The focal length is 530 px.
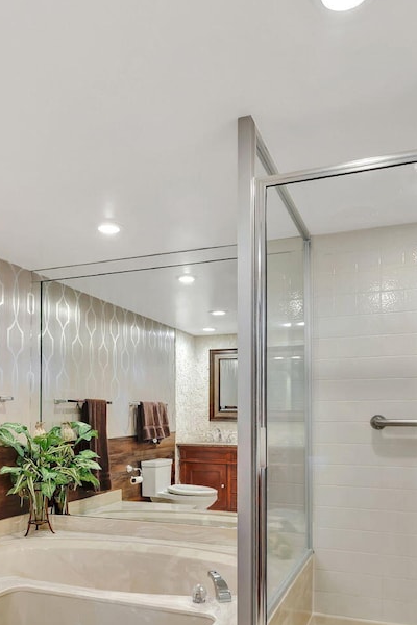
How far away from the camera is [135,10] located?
144cm

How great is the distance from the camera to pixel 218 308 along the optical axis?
10.3 ft

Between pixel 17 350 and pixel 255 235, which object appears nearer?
pixel 255 235

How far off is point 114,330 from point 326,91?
2.16 metres

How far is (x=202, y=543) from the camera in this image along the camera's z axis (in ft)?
9.69

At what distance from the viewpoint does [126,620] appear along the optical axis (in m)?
2.07

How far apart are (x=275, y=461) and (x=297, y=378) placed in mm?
396

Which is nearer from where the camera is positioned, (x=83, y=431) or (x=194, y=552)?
(x=194, y=552)

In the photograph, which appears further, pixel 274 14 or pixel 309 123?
pixel 309 123

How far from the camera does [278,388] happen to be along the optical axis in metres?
2.03

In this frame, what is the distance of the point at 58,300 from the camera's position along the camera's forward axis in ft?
12.1

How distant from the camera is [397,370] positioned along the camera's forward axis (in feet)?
6.65

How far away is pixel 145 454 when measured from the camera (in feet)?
10.6

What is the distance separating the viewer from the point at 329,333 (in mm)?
2211

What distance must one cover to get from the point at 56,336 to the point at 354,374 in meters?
2.19

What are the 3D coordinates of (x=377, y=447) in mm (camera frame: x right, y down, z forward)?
(691, 553, 2111)

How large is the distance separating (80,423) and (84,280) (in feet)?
3.17

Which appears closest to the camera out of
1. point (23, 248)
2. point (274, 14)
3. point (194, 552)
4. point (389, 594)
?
point (274, 14)

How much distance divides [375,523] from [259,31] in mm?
1769

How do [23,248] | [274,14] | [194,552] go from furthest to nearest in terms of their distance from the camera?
[23,248] → [194,552] → [274,14]

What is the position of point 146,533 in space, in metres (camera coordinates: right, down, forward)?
(-0.39, 1.38, 3.14)

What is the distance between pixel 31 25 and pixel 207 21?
0.46 metres

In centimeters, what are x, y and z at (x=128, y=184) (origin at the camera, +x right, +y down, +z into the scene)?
(-35, -55, 243)
